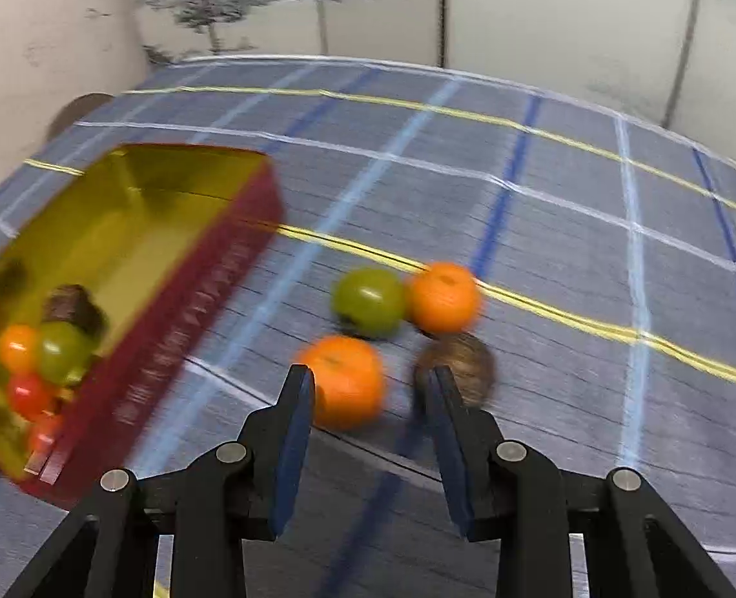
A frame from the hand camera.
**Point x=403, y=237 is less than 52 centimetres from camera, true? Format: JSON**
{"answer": true}

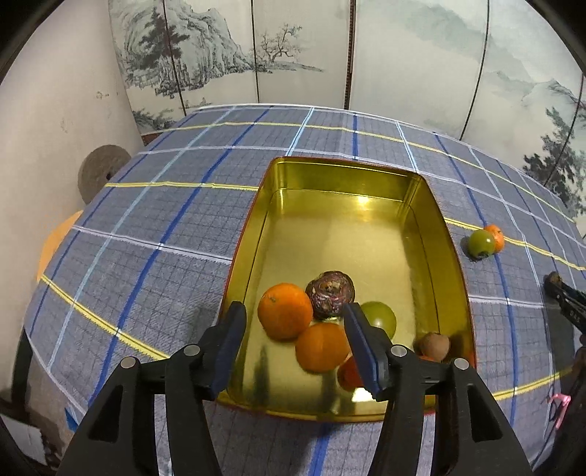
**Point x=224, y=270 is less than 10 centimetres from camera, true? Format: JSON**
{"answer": false}

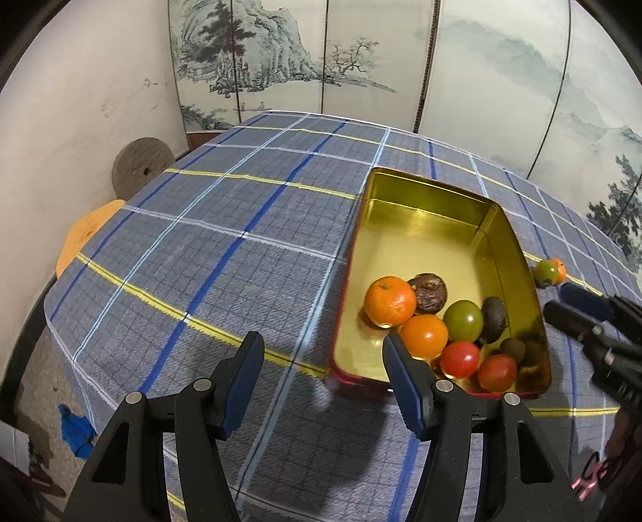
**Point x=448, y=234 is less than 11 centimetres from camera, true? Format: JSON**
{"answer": false}

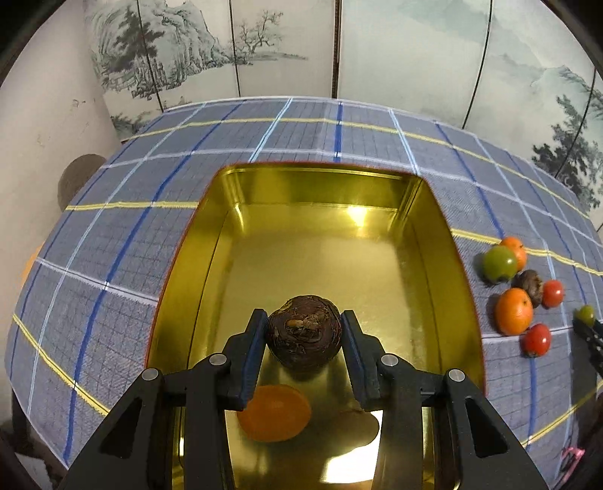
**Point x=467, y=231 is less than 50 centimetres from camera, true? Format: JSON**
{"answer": true}

